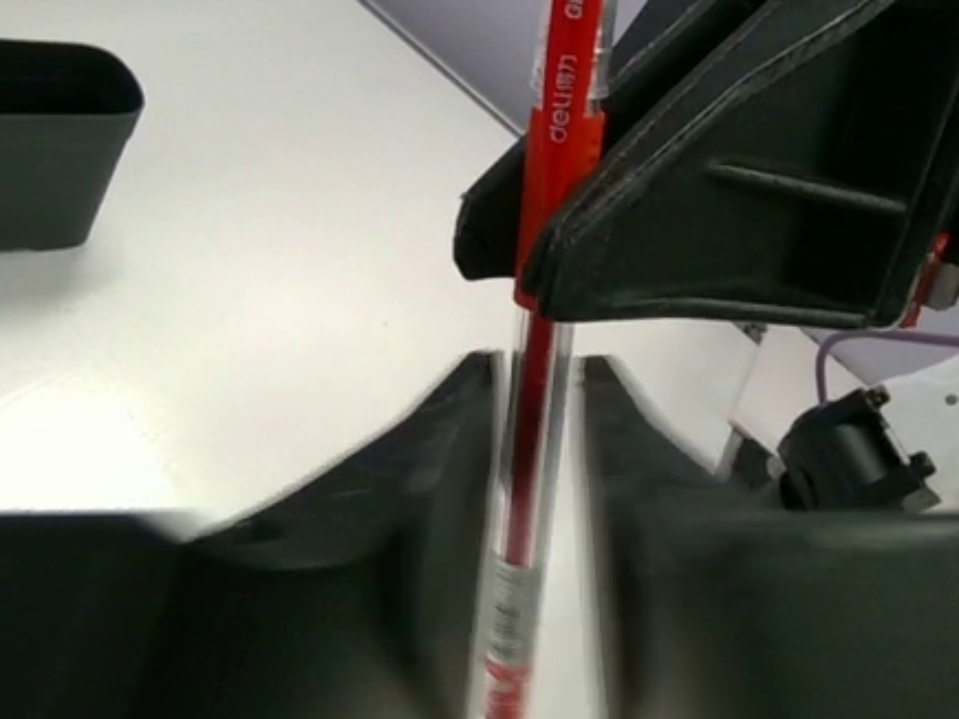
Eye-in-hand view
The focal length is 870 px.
**Question:** Find: distance between gripper tips and the thin red pen at 572,62.
**Answer:** 2.2 inches

